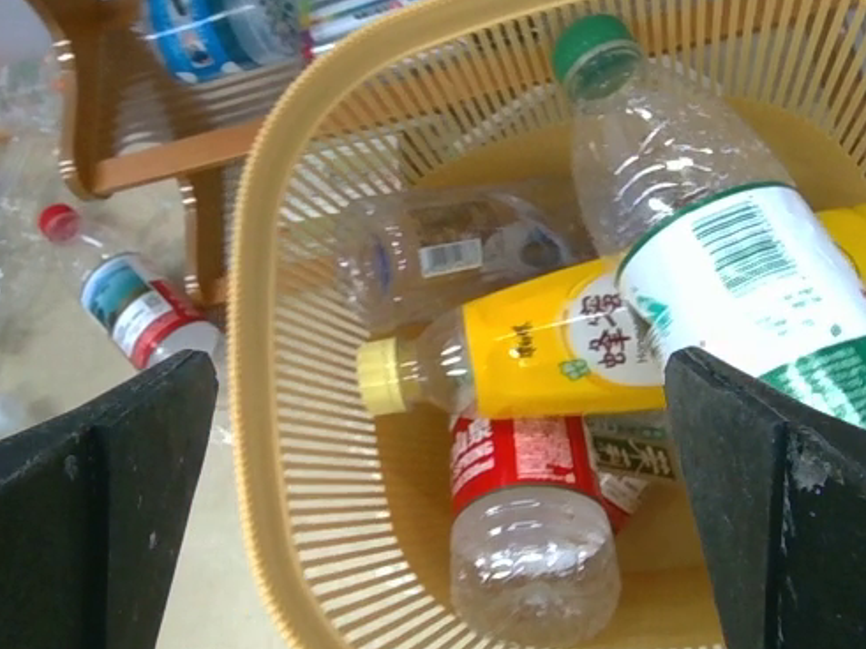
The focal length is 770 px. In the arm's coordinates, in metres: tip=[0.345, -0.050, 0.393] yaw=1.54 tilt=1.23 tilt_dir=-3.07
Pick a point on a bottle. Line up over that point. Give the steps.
Bottle: at (741, 286)
Where the gripper would land: (569, 449)
Error right in the picture ≈ 0.063 m
Error up in the picture ≈ 0.031 m
Picture right, in the arm's axes = (cos(yaw), sin(yaw)) = (cos(1.54), sin(1.54)) = (0.031, 1.000)
Picture up, in the arm's axes = (-sin(yaw), cos(yaw)) = (-1.000, 0.031)
Move = error right · picture right + error up · picture up = 0.063 · (0.031, 1.000) + 0.031 · (-1.000, 0.031) = (-0.029, 0.064) m
Target = tip + move = (0.345, -0.050) + (-0.029, 0.064) = (0.316, 0.014) m
Length of the move = √((-0.029)² + 0.064²) = 0.070 m
Already lined up (within 0.02 m)? 0.070 ≥ 0.02, so no
